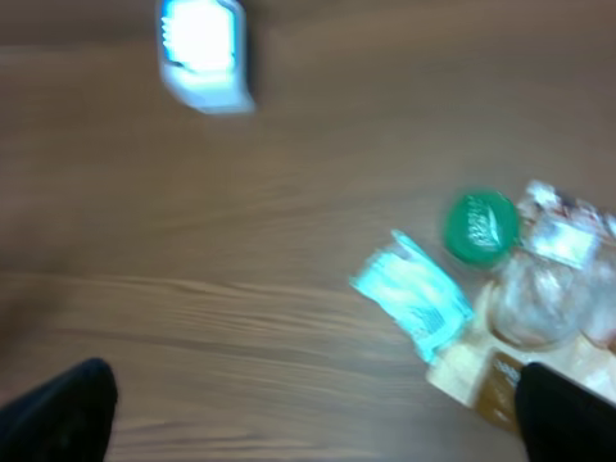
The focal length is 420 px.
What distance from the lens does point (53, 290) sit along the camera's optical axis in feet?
1.93

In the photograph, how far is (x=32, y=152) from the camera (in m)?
0.66

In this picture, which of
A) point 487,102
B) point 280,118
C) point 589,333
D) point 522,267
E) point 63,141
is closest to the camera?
point 589,333

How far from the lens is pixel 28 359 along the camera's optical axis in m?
0.58

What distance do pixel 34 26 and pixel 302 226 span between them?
0.60 metres

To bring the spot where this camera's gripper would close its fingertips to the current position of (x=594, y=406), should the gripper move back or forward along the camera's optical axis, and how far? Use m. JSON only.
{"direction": "back", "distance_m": 0.026}

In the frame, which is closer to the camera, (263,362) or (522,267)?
(522,267)

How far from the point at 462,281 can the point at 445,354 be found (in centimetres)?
7.8

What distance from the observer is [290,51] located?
550mm

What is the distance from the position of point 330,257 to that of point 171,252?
212mm

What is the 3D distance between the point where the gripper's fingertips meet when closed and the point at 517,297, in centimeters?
35.0

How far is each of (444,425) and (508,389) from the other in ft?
0.25

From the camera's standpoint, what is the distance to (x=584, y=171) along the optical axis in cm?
40.7

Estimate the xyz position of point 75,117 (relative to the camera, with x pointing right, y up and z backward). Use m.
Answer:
(-0.358, 0.175, -0.650)

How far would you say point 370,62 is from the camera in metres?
0.51

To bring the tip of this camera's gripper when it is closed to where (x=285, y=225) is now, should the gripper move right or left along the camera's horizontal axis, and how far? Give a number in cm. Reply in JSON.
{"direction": "left", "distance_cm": 3.0}

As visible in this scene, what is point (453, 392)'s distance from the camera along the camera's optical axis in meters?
0.39

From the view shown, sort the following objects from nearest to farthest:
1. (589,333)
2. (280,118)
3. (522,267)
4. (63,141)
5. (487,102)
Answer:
(589,333), (522,267), (487,102), (280,118), (63,141)

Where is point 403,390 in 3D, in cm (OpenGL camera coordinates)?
(9.7, -16.1, -41.6)

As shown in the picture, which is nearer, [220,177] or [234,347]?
[234,347]

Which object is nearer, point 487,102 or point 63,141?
point 487,102

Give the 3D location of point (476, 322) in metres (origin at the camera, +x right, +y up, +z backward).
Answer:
(0.164, -0.089, -0.396)

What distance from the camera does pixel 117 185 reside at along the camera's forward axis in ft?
1.95

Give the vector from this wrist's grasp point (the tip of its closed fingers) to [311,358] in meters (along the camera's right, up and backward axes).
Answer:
(0.000, -0.104, -0.359)

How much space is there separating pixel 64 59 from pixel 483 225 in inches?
27.54

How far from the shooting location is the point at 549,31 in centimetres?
44.8

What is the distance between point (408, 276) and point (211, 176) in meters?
0.29
